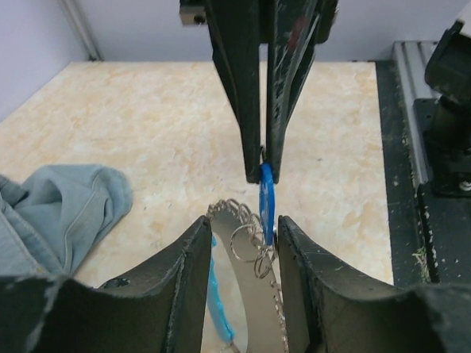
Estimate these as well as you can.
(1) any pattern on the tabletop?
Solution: faint light wood grain
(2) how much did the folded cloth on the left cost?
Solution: Can't tell its price from a photo.
(3) how much further forward from the gripper tips to the grey-blue garment at [49, 209]
A rough figure will do. Reply in plain English.
Solution: The axial distance from the jaws to the grey-blue garment at [49, 209] is 144 mm.
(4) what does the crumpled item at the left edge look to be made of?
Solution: soft fabric
(5) Need to know: does aligning with the grey-blue garment at [49, 209] require a leftward move of the jaws? Yes or no?
Solution: Yes.
